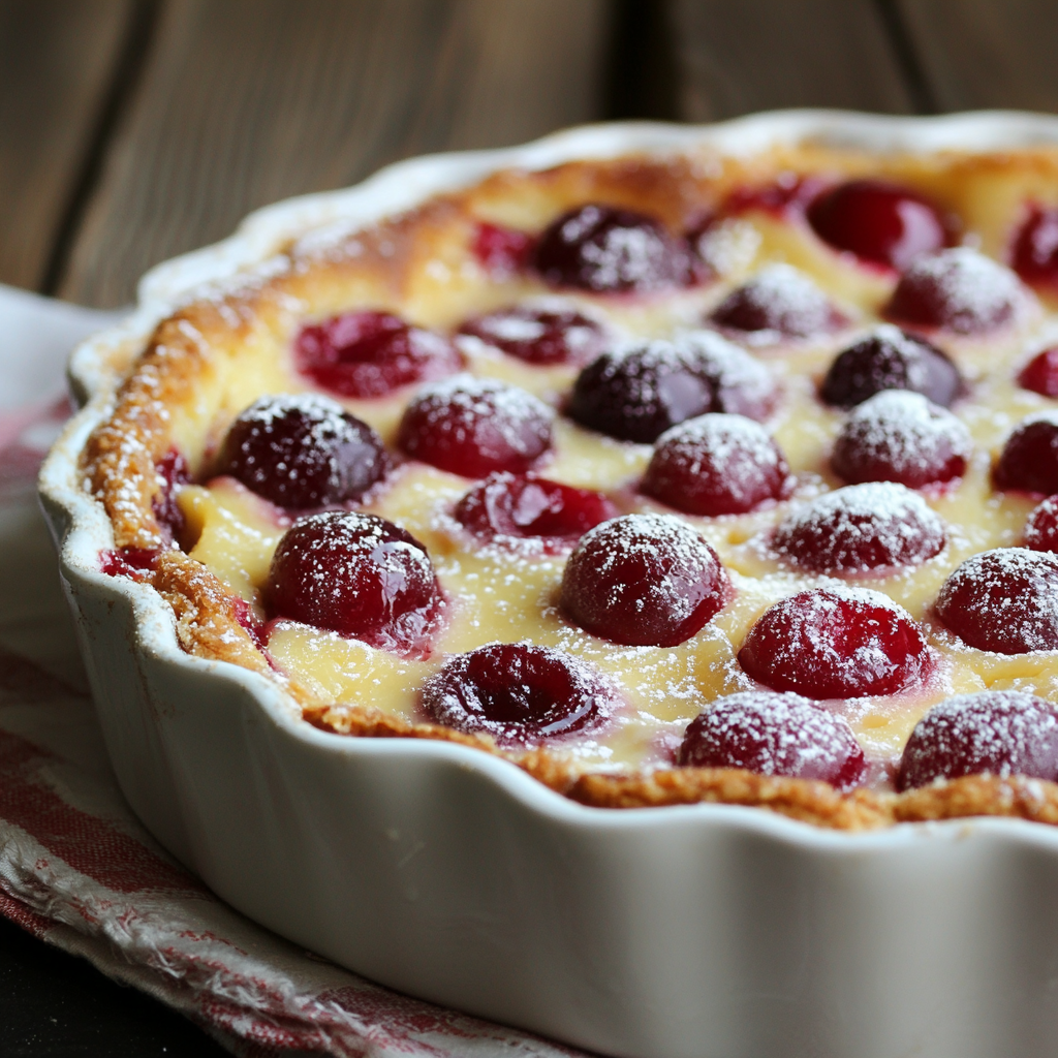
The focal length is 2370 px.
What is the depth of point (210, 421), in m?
0.385
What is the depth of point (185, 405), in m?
0.378
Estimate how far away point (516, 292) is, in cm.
44.3
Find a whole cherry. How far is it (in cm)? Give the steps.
Pixel: (775, 740)
Edges: (688, 727), (862, 750)
Size in pixels = √((862 − 688)² + (750 − 727)²) = 176 px
Actual size ≈ 2.2 cm
Depth = focal length × actual size ÷ size in pixels = 2370 × 2.2 ÷ 176 = 29.6 cm
